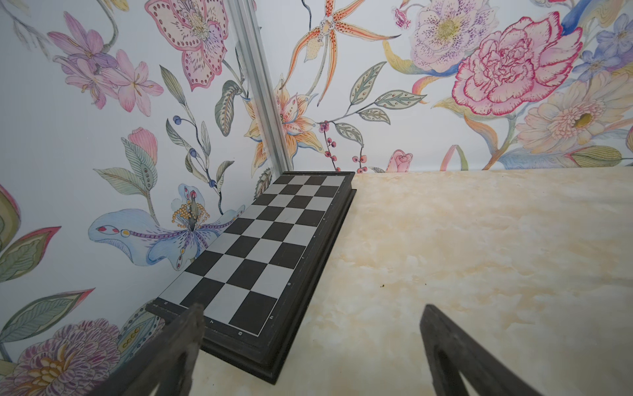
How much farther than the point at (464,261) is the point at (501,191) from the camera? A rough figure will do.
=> That's about 4 in.
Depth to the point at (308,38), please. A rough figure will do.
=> The point at (308,38) sits about 17 in away.
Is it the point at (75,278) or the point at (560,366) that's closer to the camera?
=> The point at (560,366), I think.
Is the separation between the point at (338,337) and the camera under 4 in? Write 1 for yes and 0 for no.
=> 0
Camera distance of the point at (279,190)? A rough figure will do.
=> 16 in or so.
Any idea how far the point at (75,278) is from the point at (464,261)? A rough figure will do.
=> Close to 16 in.
